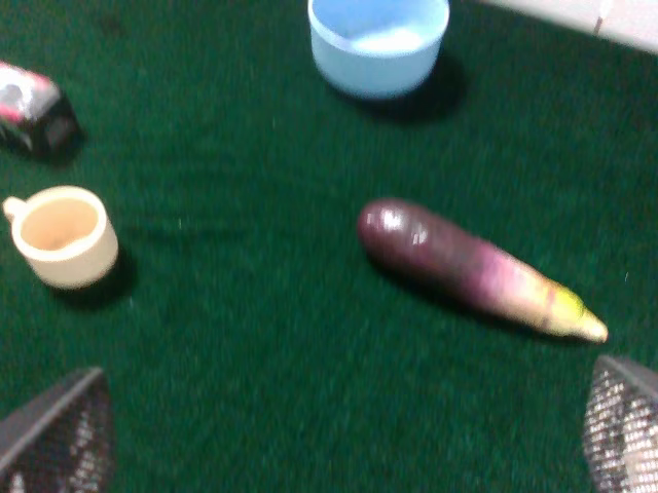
Report the distance the mug lies ahead of the fingertips along the gripper's heading.
Answer: 299 mm.
How far to the side of the end effector does the mug lie?
Answer: Left 183 mm.
